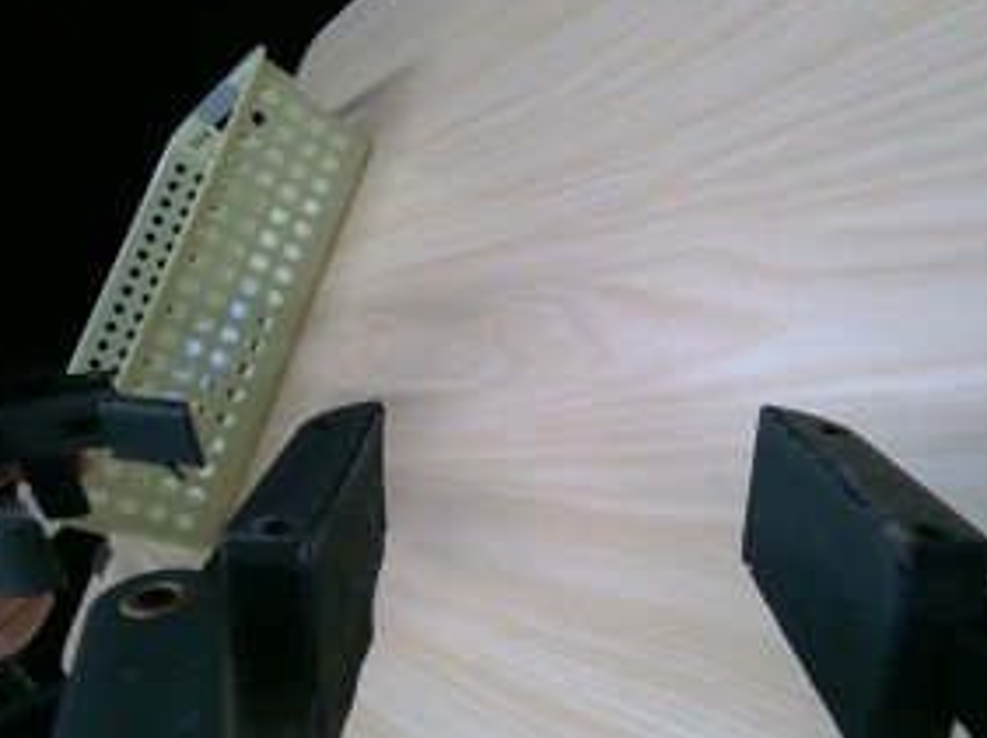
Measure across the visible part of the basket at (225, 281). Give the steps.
Actual span ≈ 27.2 cm
Edge pixels: (115, 534), (289, 76)
Apparent span = √((289 - 115)² + (534 - 76)²) = 490 px
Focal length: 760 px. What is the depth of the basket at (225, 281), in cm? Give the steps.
Distance = focal length × actual span / apparent span = 760 × 27.2 / 490 = 42.2 cm
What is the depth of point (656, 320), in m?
0.222
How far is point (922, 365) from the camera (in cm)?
15.6
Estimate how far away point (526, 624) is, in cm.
21.7
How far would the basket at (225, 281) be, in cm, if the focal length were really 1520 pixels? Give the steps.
Distance = focal length × actual span / apparent span = 1520 × 27.2 / 490 = 84.4 cm
